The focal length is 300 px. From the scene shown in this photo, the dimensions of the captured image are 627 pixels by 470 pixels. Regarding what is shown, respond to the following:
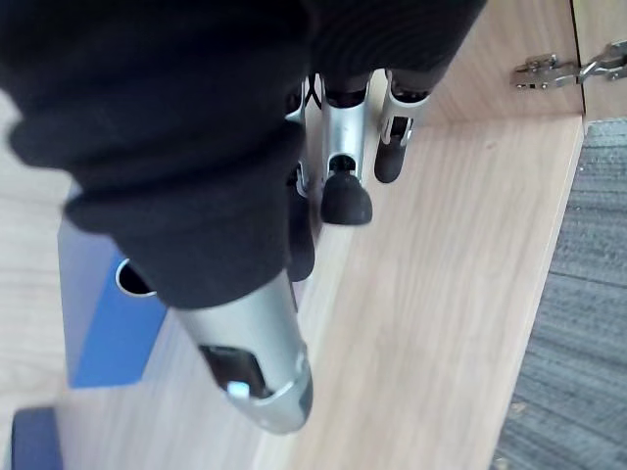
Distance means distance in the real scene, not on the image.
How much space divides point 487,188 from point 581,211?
0.404 feet

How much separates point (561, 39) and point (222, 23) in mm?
356

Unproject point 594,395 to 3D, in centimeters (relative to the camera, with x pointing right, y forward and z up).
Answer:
(35.9, 35.9, -18.4)

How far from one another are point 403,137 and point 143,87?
12.8cm

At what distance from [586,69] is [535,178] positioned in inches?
5.87

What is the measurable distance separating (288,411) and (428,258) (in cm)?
44.4

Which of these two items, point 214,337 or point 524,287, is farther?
point 524,287

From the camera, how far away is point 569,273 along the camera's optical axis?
40.0 centimetres

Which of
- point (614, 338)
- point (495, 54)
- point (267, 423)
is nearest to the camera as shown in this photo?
point (267, 423)

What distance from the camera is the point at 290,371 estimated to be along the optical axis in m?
0.07

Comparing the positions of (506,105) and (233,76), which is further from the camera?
(506,105)

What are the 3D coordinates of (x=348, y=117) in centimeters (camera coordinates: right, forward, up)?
(2.1, 13.9, 6.1)

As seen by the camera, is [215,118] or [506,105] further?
[506,105]

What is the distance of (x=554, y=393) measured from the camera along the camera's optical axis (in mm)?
387

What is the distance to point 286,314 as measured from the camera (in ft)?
0.23

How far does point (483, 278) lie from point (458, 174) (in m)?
0.16

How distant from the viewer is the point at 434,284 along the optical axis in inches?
18.01

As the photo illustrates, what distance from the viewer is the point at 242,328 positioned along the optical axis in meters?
0.06

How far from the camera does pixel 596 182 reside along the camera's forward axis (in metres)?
0.40

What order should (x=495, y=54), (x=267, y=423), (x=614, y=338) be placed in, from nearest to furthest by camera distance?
(x=267, y=423) < (x=495, y=54) < (x=614, y=338)

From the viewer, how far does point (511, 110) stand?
0.36 metres

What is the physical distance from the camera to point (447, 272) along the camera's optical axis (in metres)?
0.45

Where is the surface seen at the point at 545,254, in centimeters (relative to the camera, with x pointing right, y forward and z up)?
(31.3, 38.5, -1.0)
